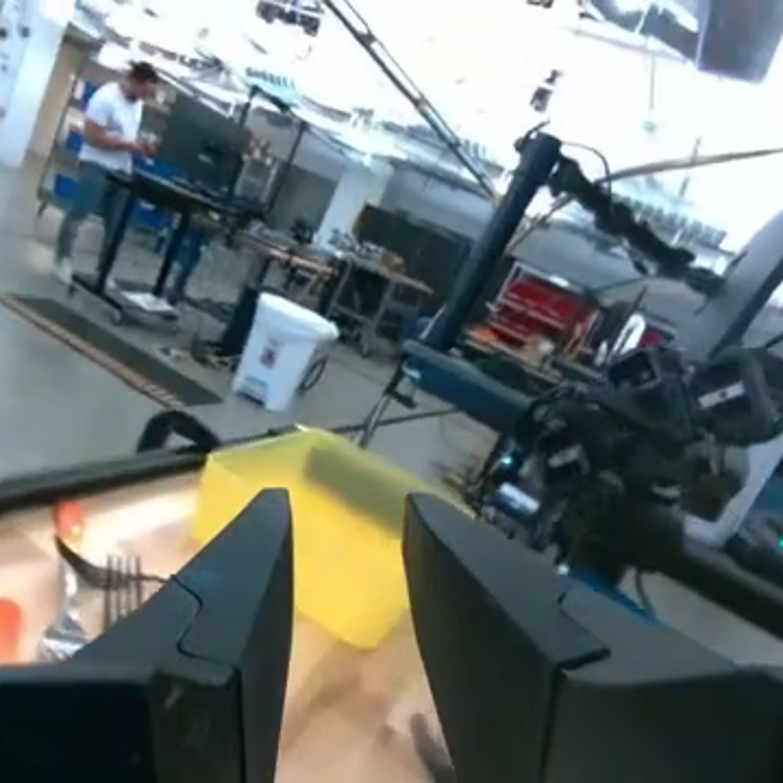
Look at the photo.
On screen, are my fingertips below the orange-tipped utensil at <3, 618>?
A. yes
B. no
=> B. no
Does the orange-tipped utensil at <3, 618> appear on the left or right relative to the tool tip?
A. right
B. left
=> B. left
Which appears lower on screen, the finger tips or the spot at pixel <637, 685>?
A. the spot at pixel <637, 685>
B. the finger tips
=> A. the spot at pixel <637, 685>
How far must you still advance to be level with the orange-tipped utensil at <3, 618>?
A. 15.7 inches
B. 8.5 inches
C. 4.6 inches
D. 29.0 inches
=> B. 8.5 inches
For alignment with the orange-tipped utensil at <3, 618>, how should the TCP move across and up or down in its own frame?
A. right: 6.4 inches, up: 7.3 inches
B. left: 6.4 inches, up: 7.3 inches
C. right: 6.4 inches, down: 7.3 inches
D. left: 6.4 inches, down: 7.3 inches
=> D. left: 6.4 inches, down: 7.3 inches
